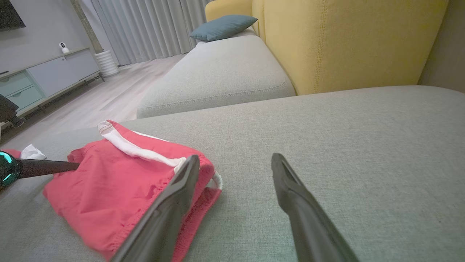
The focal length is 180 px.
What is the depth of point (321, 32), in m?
0.418
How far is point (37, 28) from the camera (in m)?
2.063
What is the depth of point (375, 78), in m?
0.447
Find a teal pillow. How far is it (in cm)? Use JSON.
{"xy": [230, 24], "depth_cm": 145.1}
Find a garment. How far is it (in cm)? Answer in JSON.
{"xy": [102, 195], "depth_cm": 19.5}
